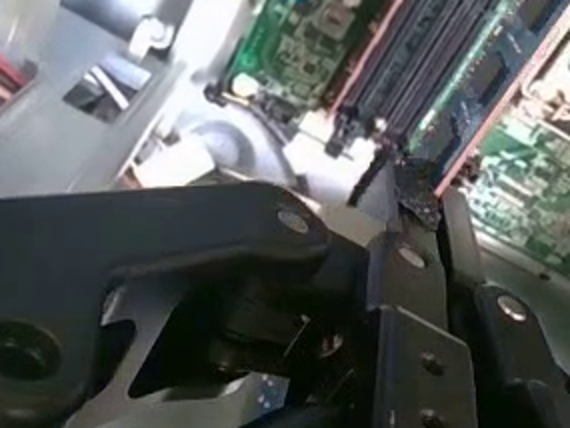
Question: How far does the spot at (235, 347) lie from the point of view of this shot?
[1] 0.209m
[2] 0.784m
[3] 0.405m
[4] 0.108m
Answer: 4

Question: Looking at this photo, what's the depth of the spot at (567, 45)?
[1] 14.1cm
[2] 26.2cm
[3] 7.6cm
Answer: 2

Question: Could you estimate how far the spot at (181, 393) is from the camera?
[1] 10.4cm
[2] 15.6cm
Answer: 1

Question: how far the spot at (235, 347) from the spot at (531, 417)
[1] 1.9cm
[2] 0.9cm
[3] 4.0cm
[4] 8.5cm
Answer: 3

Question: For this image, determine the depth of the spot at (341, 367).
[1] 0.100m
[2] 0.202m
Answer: 1

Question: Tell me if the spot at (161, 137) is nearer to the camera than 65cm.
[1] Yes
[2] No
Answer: 1

